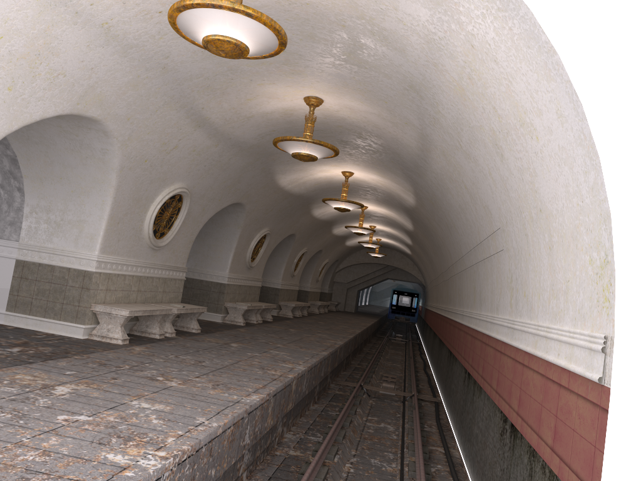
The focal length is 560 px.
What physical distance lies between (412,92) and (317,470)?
459cm

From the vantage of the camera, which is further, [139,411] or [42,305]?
[42,305]

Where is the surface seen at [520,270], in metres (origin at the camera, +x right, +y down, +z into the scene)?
(1.93, 0.29, 5.34)

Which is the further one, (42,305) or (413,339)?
(413,339)

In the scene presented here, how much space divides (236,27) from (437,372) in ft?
47.0

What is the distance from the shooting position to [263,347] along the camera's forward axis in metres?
10.1

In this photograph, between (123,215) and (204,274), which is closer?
(123,215)

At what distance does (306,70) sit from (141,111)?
2213 mm

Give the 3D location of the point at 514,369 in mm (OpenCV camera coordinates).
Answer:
(1852, 1230, 5307)

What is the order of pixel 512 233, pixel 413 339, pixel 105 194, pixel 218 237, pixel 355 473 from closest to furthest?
pixel 512 233, pixel 355 473, pixel 105 194, pixel 218 237, pixel 413 339

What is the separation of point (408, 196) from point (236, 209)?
4075mm

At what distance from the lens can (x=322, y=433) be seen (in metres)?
8.76

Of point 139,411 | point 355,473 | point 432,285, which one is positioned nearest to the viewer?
point 139,411

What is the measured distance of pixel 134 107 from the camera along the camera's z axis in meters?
7.08

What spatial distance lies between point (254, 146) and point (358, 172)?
3.38 meters

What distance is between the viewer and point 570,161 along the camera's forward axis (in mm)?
3440

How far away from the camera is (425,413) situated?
11645mm

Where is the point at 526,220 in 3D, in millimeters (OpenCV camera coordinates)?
(1808, -173, 4867)

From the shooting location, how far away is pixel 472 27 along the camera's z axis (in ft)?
13.1

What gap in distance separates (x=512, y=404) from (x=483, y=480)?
202 cm

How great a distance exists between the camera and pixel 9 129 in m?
5.73

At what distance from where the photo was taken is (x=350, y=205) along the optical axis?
12776mm

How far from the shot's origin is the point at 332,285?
33.3 metres
